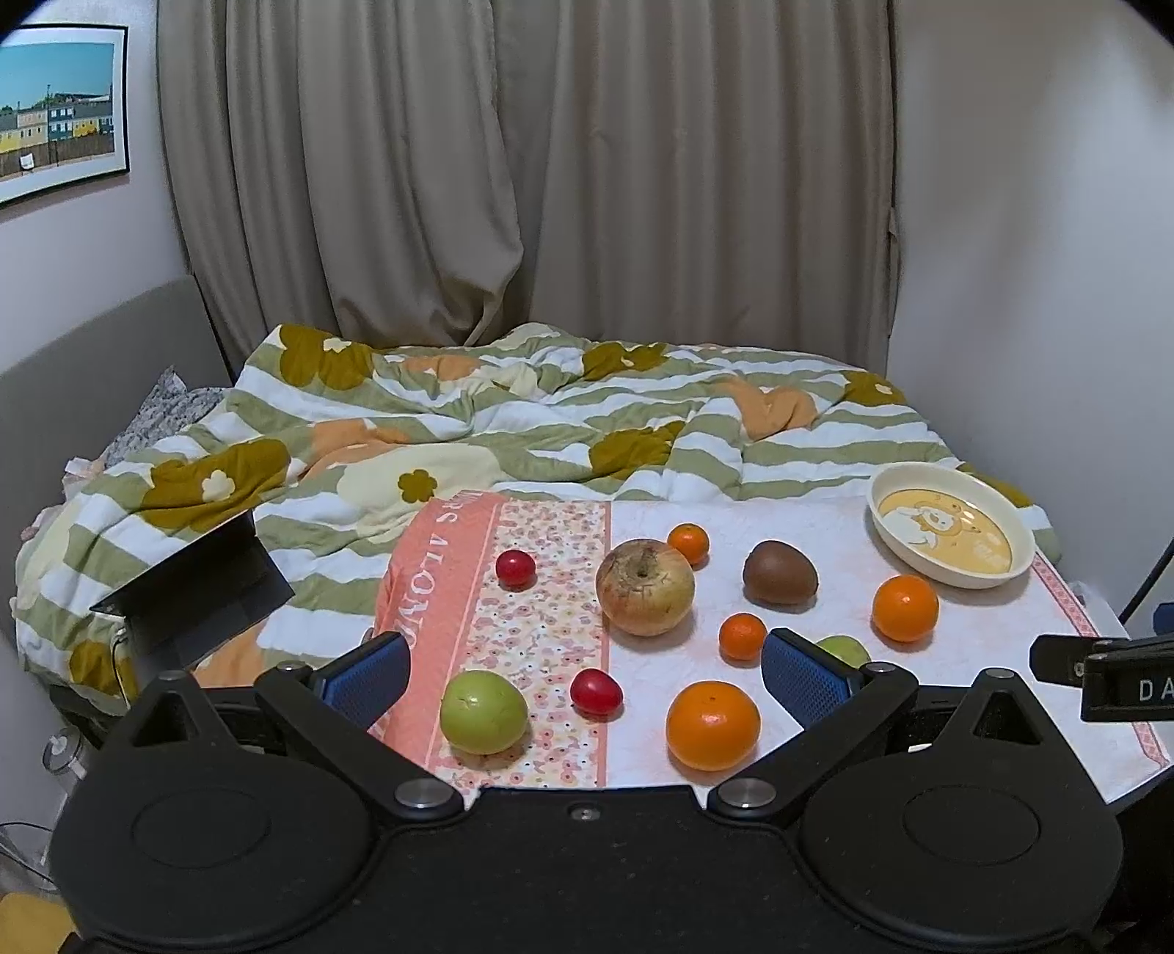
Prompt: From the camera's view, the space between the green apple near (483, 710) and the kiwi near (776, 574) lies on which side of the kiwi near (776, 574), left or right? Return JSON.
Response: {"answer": "left"}

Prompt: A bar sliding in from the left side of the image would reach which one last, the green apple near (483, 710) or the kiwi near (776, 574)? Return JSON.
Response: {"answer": "the kiwi"}

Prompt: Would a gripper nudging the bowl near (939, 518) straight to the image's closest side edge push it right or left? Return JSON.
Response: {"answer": "right"}

